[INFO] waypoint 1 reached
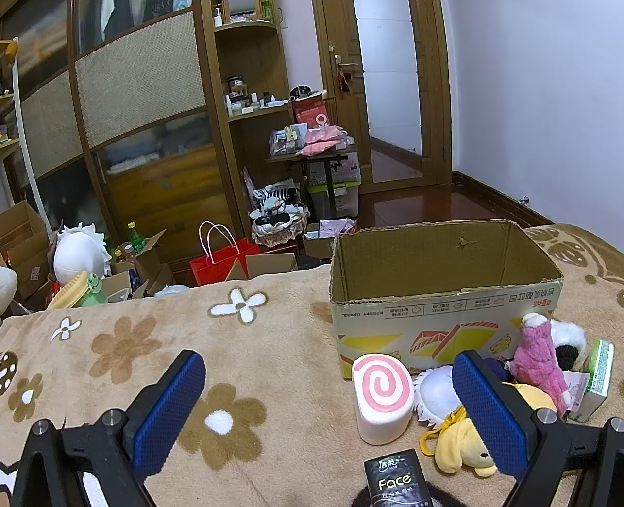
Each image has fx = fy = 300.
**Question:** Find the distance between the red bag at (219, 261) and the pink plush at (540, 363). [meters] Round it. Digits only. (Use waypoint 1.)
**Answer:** 0.88

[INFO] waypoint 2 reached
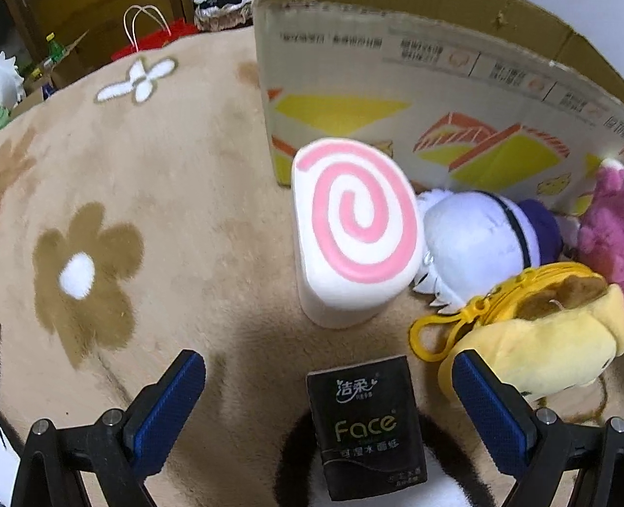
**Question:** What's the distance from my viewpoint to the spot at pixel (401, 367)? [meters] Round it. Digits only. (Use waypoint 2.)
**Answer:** 0.12

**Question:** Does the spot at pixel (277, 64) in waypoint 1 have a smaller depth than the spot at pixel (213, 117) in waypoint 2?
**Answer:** no

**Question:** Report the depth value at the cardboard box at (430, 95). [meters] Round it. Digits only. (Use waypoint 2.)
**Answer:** 0.10

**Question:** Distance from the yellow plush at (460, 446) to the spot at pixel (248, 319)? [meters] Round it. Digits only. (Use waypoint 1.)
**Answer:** 0.33

